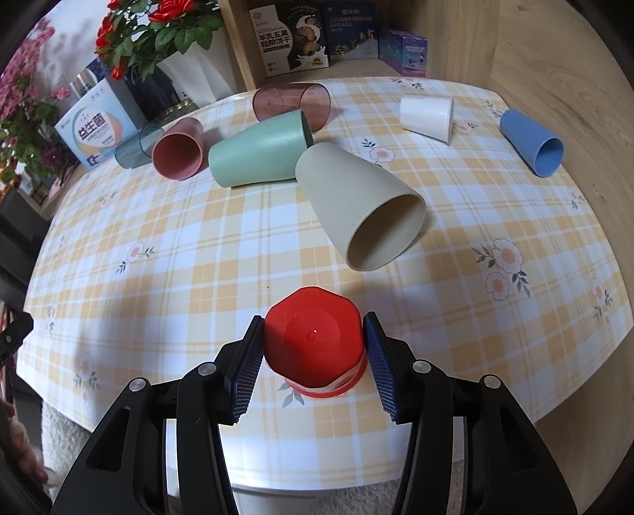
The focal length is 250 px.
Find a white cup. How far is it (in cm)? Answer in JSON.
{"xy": [423, 115], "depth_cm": 23.6}
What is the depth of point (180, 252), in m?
0.23
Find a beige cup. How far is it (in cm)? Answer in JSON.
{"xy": [327, 172], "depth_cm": 17.4}
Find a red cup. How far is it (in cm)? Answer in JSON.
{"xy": [313, 335], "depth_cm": 10.4}
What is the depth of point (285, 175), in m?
0.23
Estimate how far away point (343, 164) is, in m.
0.17
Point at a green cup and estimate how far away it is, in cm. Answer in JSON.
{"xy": [265, 152], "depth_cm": 21.1}
